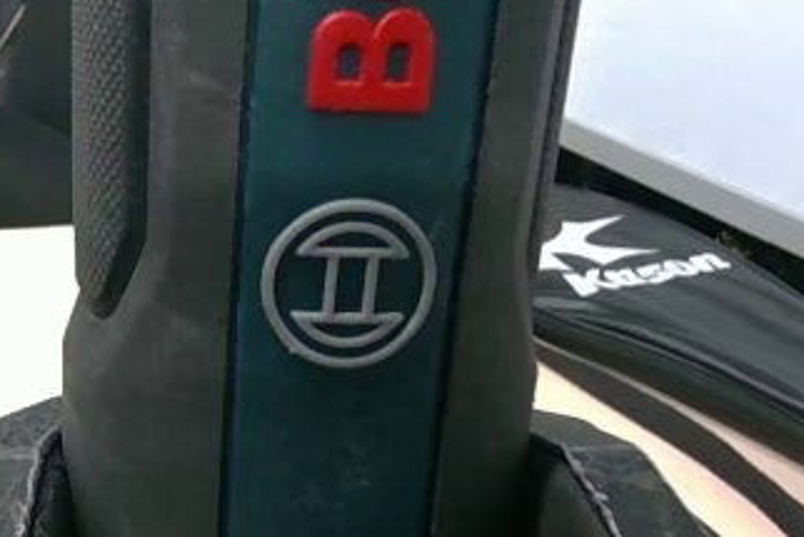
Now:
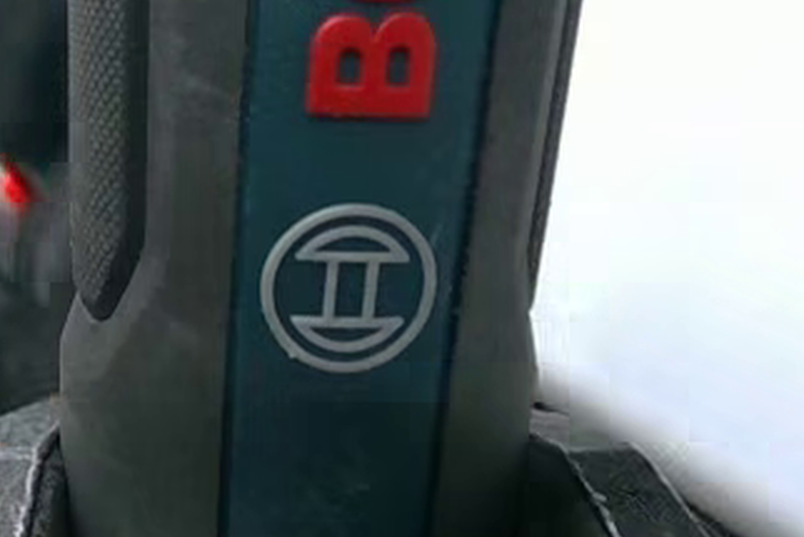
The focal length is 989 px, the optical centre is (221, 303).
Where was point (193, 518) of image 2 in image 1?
on the gripper
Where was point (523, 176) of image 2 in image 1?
on the gripper
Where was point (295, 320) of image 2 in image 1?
moved
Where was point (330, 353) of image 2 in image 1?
moved
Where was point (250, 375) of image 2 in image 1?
moved
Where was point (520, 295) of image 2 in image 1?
on the gripper
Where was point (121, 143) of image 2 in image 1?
on the gripper
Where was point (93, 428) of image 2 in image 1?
on the gripper
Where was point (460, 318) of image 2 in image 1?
on the gripper
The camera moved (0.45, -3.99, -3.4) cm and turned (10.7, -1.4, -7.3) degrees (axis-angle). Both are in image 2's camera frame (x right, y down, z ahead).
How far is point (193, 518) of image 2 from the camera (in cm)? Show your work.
In image 1: it moves with the camera, so can't triangulate
Depth ≈ 6.9 cm
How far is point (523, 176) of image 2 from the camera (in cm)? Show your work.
In image 1: it moves with the camera, so can't triangulate
Depth ≈ 6.5 cm
